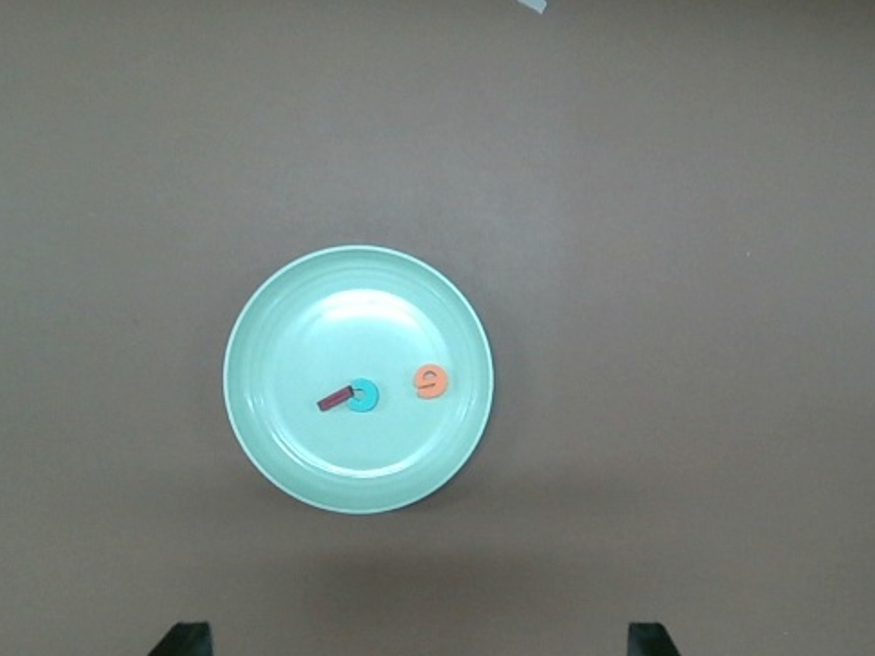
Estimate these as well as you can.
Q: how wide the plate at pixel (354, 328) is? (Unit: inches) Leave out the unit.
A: 7.8
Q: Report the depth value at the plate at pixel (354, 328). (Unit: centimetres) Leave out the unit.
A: 53.8
